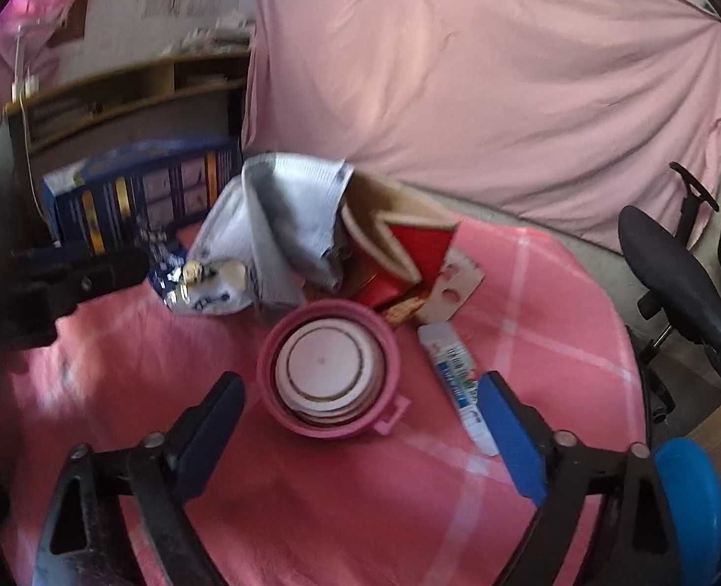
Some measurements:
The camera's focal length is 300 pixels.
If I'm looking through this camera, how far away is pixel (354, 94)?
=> roughly 37in
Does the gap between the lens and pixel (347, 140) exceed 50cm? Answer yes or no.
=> yes
